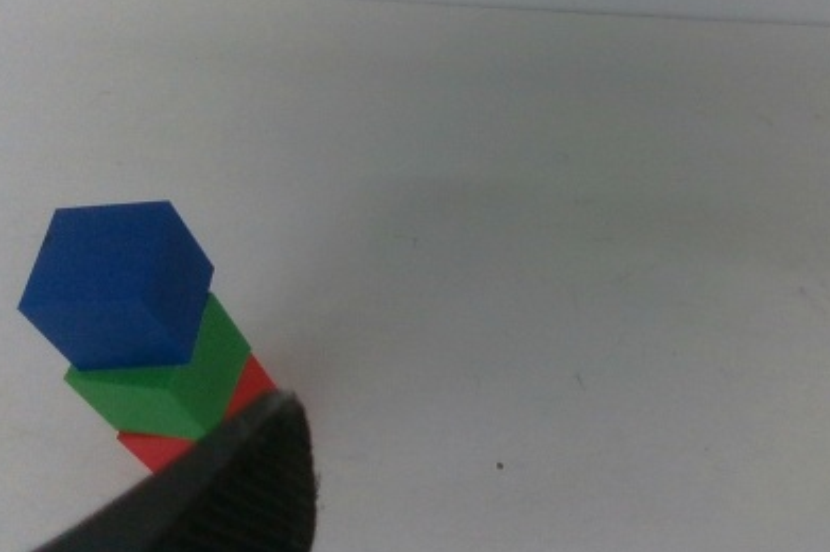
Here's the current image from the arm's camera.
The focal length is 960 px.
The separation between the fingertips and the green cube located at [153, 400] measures 34.4 centimeters.
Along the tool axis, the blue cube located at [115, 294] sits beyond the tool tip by 23.7 centimeters.
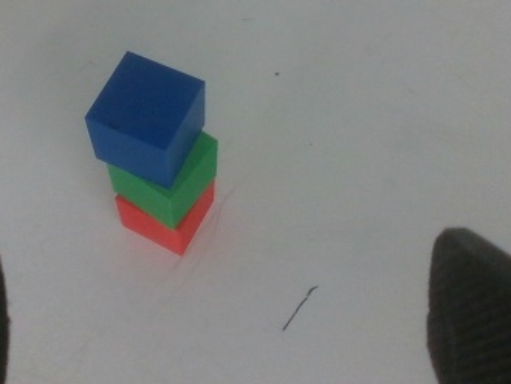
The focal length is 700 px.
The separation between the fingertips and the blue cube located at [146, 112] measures 27.1 centimeters.
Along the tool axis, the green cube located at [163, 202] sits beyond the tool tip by 27.7 centimeters.
